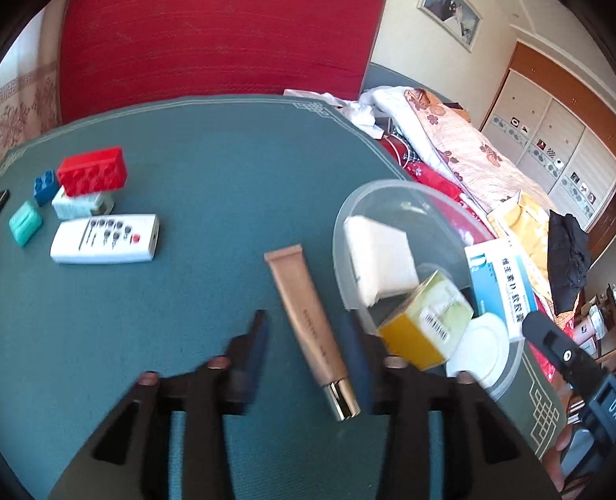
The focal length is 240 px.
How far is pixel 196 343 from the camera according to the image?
12.9 cm

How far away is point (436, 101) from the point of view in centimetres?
123.0

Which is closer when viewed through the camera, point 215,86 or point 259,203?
point 259,203

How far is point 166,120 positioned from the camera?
28.8 centimetres

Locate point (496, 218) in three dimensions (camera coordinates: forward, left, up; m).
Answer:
(0.938, -0.944, 0.167)

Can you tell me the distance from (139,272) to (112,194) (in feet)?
0.35

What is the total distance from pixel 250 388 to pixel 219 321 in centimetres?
7.9

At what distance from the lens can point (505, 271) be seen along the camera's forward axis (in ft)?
0.60

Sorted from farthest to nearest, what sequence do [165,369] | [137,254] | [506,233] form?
[506,233] → [137,254] → [165,369]

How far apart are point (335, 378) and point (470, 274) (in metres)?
0.18

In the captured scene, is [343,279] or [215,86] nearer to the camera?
[343,279]

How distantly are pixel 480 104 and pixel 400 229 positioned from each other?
3.84 metres

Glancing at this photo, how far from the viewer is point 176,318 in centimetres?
13.5

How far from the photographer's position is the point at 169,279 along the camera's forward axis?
14.9 centimetres

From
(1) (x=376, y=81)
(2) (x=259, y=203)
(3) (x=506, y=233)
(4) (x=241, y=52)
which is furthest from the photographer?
(1) (x=376, y=81)

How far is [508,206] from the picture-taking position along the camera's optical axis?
0.91 meters

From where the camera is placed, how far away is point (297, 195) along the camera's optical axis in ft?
0.79

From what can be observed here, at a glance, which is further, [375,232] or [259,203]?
[259,203]

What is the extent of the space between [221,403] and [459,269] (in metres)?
0.25

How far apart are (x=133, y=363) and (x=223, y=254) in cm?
10.4

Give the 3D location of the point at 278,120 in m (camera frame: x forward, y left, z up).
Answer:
(0.359, 0.047, 0.215)

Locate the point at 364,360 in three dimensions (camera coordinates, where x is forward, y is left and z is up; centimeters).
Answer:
(7.9, -2.0, -4.0)

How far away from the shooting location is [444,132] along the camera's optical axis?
3.831 ft
